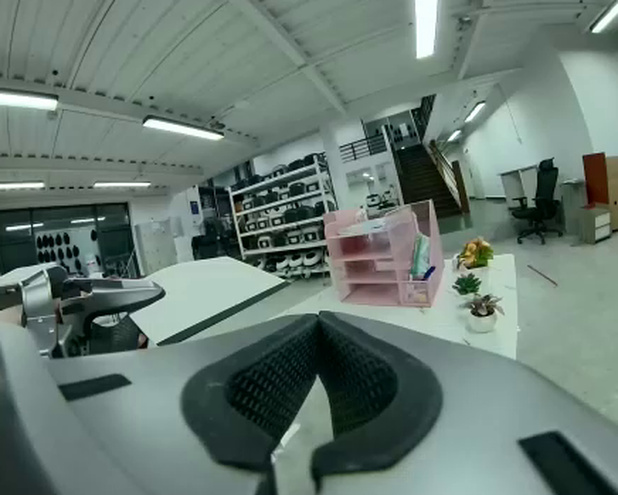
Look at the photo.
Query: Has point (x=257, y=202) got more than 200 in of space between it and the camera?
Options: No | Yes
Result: No
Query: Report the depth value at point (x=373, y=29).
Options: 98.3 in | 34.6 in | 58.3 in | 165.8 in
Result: 58.3 in
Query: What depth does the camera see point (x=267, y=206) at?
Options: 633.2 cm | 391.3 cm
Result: 391.3 cm
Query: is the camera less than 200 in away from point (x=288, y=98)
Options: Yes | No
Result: Yes
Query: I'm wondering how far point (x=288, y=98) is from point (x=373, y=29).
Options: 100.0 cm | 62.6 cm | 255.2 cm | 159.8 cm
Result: 159.8 cm
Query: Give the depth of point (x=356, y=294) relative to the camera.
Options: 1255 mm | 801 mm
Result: 801 mm
